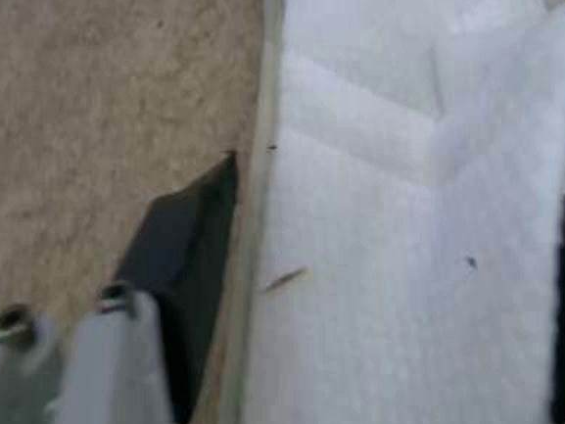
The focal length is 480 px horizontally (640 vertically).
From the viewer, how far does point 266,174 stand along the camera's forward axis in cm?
16.6

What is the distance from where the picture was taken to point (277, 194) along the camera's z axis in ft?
0.537

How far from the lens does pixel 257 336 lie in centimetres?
14.4

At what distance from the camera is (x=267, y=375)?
13.7 centimetres

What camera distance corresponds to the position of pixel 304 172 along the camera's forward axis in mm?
164

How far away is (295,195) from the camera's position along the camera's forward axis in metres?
0.161

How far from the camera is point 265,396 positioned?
0.446 ft
